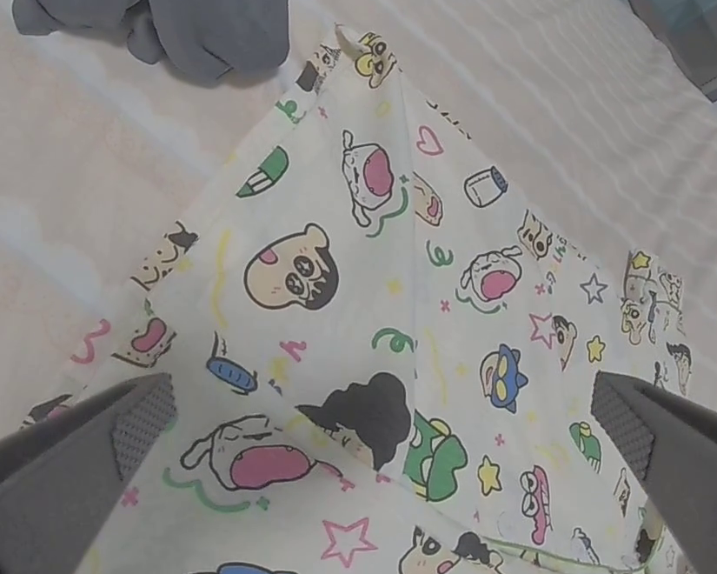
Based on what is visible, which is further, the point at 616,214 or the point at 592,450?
the point at 616,214

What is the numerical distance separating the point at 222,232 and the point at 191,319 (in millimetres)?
41

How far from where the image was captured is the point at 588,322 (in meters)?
0.36

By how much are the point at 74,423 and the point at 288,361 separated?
0.12 meters

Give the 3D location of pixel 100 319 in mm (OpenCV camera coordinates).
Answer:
(-100, 17, 167)

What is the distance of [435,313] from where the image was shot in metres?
0.27

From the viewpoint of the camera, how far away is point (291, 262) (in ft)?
0.70

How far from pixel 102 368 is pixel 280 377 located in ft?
0.23

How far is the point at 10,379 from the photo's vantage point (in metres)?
0.14

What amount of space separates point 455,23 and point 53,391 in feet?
1.39

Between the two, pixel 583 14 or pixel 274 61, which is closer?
pixel 274 61

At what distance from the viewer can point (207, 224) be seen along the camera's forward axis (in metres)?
0.20

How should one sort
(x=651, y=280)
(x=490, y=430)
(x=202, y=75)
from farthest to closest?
1. (x=651, y=280)
2. (x=490, y=430)
3. (x=202, y=75)

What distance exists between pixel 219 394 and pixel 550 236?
28.0 cm

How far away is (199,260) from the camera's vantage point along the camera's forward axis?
190mm

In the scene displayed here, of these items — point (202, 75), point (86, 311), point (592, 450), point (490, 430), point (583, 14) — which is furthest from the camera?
point (583, 14)

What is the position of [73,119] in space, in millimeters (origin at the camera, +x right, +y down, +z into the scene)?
(-128, -67, 171)

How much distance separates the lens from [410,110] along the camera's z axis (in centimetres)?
29.0

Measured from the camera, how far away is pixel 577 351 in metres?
0.35

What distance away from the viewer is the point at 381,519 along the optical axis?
198 millimetres

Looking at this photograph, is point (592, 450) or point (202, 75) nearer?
point (202, 75)

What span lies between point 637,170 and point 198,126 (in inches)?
23.36

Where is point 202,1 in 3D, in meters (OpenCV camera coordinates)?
(-0.072, -0.121, 0.166)
